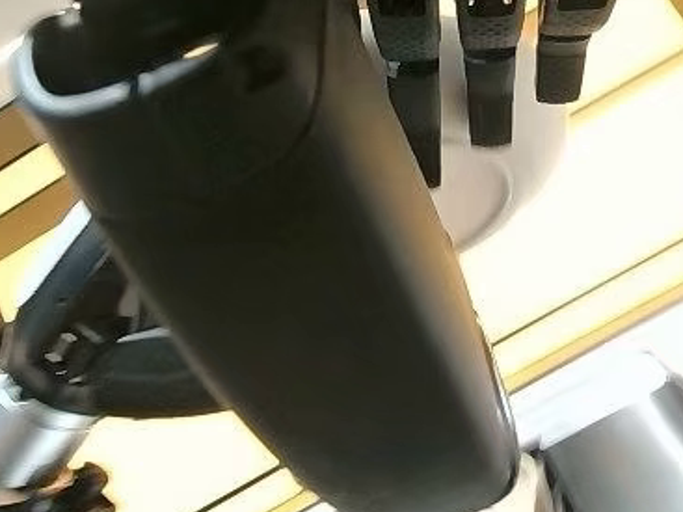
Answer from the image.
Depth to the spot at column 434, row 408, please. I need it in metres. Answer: 0.082 metres.
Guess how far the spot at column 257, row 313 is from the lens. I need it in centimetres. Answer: 6.9 centimetres, roughly.
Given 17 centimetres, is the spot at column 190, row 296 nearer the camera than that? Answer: Yes
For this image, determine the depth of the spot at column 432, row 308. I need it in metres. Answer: The spot at column 432, row 308 sits about 0.073 metres away.
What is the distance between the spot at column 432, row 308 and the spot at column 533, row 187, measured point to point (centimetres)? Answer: roughly 15.4 centimetres
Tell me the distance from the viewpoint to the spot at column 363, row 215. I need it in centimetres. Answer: I'd estimate 6.3 centimetres.
